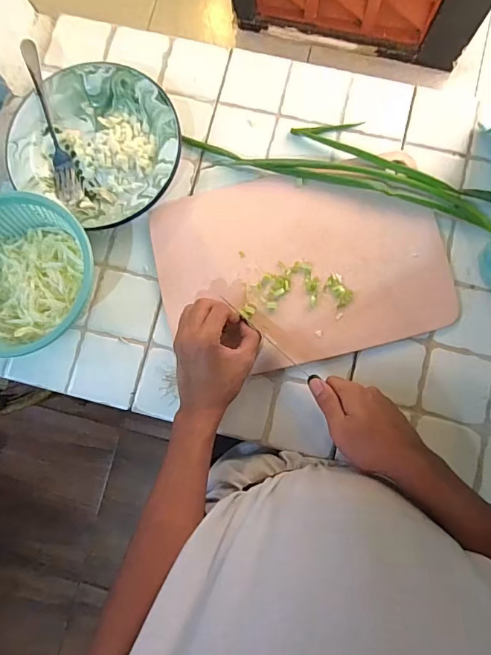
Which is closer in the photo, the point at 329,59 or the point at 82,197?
the point at 82,197

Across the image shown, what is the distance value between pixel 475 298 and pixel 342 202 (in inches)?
7.86

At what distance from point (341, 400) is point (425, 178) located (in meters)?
0.306

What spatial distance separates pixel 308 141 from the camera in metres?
0.564

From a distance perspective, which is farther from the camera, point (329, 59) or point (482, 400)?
point (329, 59)

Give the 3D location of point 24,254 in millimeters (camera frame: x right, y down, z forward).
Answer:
(-262, -86, 520)

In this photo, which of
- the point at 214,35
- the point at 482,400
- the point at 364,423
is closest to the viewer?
the point at 364,423

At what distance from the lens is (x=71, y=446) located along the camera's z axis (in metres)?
1.458

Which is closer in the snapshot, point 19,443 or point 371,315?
point 371,315

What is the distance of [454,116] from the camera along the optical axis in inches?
22.29

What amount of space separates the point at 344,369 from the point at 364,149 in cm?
28.2

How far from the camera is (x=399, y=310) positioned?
53.2cm

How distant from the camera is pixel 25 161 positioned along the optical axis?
554mm

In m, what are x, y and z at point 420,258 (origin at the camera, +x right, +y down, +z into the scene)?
(0.217, -0.085, 0.541)

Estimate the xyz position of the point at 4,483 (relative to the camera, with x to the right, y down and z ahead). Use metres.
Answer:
(-0.796, 0.514, 1.449)

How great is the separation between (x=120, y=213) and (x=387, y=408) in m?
0.382

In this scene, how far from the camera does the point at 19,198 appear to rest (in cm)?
50.0

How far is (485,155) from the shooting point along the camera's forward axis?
22.95 inches

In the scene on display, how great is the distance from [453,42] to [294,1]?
531 millimetres

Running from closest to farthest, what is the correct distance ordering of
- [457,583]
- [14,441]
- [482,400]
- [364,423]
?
[457,583], [364,423], [482,400], [14,441]

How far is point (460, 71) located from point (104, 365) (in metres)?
1.621

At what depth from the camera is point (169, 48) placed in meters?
0.594

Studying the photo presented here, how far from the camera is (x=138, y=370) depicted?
542 millimetres
